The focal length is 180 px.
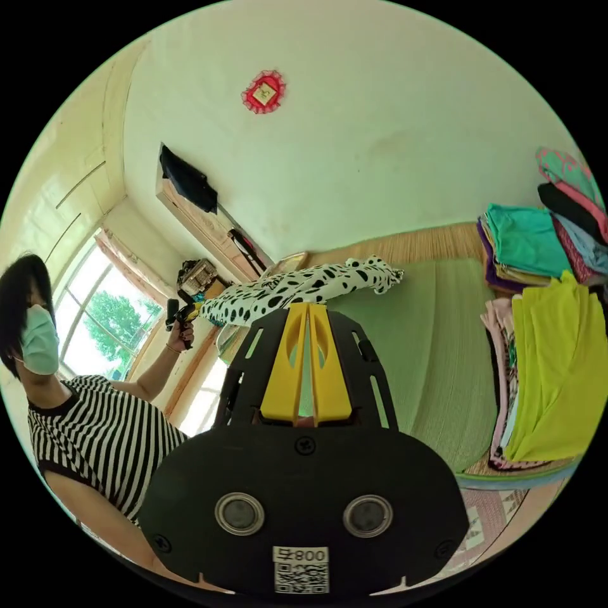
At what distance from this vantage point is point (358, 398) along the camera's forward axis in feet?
0.208

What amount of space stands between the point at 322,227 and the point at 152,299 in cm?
324.2

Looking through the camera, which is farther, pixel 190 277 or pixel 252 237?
pixel 190 277

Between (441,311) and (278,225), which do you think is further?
(278,225)

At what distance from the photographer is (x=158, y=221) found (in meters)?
2.188

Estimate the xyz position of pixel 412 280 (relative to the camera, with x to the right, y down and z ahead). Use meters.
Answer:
(0.439, -0.113, 0.656)

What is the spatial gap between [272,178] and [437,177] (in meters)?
0.949

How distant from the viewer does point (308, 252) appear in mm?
1406

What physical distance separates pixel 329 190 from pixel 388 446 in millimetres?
1111

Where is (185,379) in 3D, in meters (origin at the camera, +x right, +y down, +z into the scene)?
(-2.499, 1.470, 2.971)

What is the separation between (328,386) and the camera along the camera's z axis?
0.069m

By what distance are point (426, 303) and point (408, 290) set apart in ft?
0.349

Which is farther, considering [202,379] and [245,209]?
[202,379]

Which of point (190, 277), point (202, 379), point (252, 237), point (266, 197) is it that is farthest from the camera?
point (202, 379)

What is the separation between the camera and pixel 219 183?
44.74 inches

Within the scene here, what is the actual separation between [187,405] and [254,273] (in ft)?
9.051

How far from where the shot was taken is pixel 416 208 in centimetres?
72.1

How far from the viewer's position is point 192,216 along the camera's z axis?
6.006 ft

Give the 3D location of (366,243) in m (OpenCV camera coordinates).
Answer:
(0.374, -0.408, 1.039)

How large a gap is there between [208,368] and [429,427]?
3.501m

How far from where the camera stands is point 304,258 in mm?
1328

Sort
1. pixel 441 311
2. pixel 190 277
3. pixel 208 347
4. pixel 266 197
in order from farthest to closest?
1. pixel 208 347
2. pixel 190 277
3. pixel 266 197
4. pixel 441 311

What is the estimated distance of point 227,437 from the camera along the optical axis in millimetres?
44
